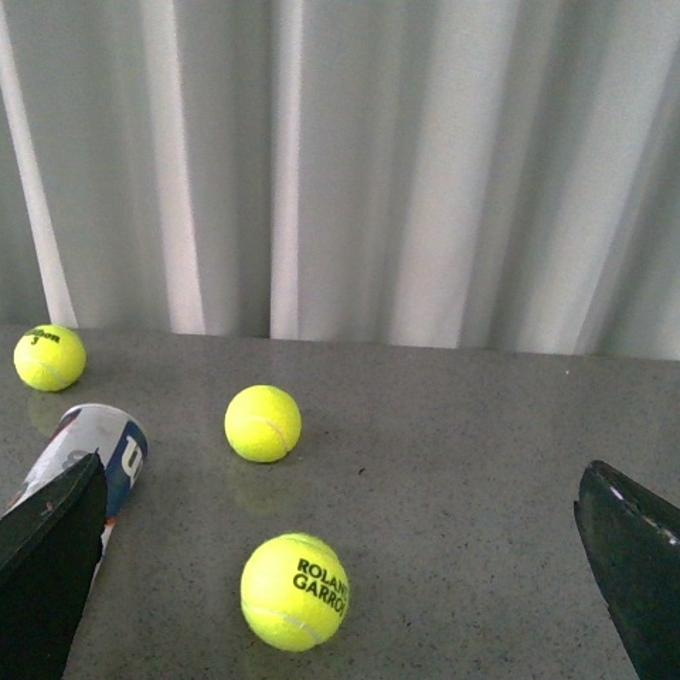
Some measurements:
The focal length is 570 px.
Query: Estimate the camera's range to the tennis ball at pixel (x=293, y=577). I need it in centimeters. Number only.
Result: 32.8
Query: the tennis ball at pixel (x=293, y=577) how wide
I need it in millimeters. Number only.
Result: 66
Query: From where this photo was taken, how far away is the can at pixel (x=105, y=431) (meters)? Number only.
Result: 0.433
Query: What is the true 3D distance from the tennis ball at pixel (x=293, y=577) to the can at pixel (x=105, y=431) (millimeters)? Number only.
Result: 191
